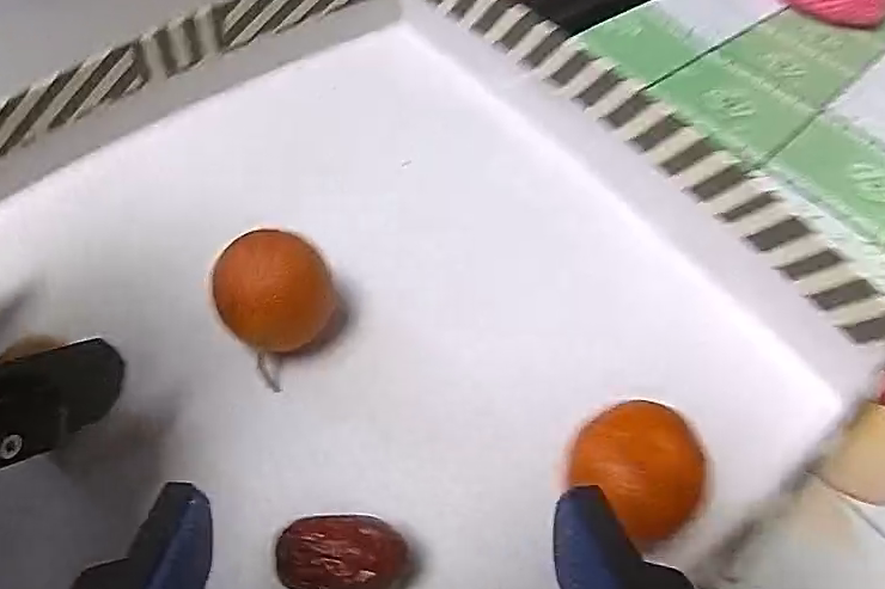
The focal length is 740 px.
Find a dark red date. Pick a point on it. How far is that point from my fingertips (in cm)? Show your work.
Where the fingertips would meet: at (384, 511), depth ≈ 12.9 cm
Dark red date: at (342, 559), depth ≈ 14.5 cm
Ahead = object depth - fingertip depth = 14.5 - 12.9 = 1.6 cm
Right of the fingertips ≈ -0.8 cm
Down from the fingertips ≈ 1.5 cm
Total distance = √(ahead² + right² + down²) = √(1.6² + (-0.8)² + 1.5²) = 2.3 cm
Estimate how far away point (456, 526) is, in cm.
16.1
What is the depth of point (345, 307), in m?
0.201
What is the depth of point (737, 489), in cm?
16.1
